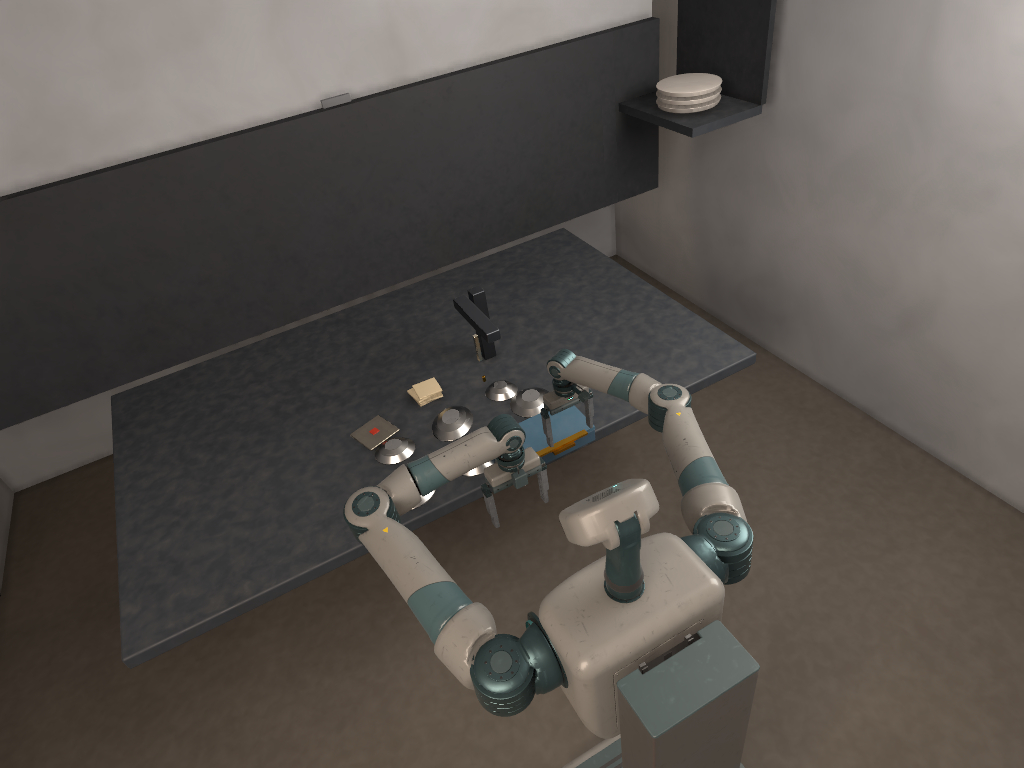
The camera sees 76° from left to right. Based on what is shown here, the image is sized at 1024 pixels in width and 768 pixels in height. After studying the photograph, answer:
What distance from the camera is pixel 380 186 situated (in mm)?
2942

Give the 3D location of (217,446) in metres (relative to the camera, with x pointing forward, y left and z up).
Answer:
(2.378, 1.064, -0.226)

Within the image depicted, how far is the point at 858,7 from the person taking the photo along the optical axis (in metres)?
2.48

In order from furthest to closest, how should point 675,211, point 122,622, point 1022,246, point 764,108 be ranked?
point 675,211 → point 764,108 → point 1022,246 → point 122,622

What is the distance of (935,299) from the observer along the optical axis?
2671 mm

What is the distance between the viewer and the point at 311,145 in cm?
271.7

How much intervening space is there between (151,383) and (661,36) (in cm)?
303.3

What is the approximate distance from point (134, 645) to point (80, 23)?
6.654 feet

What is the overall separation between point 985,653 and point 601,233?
323.3cm

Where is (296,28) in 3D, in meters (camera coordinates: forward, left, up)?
(2.530, 0.829, 1.367)

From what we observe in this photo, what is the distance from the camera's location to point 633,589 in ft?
3.55

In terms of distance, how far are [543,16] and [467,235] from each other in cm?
103.2

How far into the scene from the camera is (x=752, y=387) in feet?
11.47

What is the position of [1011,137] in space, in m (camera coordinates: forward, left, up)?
(2.194, -1.665, 0.822)

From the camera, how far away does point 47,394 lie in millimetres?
2736

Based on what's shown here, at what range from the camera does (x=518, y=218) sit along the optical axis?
3.37m

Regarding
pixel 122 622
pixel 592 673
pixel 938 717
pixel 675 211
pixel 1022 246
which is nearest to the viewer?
pixel 592 673

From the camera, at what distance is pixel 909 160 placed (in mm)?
2539

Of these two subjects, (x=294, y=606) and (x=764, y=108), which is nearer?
(x=294, y=606)

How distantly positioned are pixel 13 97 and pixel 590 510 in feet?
8.20

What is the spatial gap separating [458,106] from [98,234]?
1552 mm

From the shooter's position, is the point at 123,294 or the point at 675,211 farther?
the point at 675,211

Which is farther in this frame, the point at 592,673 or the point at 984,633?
the point at 984,633
